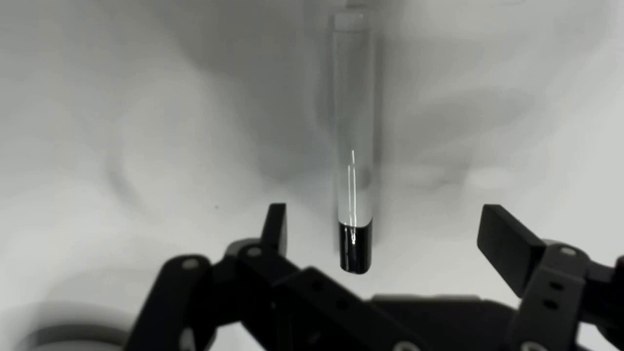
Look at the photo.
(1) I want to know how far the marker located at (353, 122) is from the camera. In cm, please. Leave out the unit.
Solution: 17.7
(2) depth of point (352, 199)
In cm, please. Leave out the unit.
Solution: 20.2
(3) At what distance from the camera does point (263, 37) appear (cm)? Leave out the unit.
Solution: 16.1
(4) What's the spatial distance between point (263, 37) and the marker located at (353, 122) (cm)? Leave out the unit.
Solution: 5.8
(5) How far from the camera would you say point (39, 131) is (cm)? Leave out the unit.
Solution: 18.5
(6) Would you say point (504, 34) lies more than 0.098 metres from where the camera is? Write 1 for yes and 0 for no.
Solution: 1
